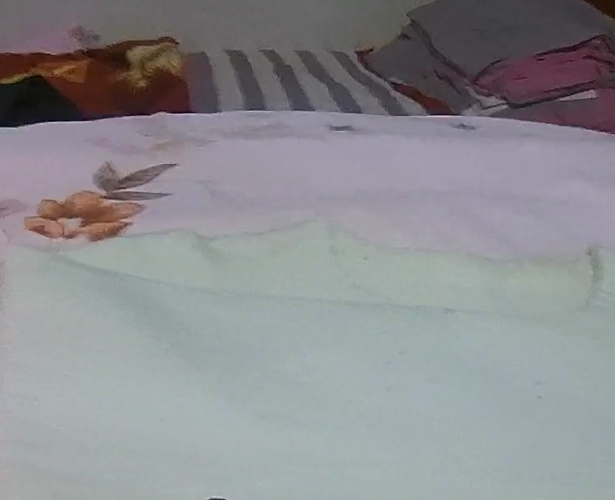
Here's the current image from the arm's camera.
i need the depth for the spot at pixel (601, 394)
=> 0.209 m
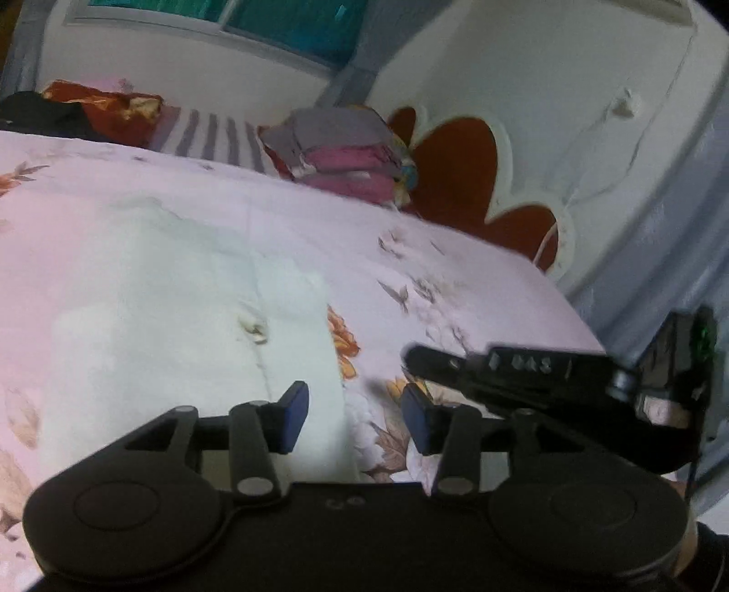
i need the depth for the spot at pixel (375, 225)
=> 0.537 m
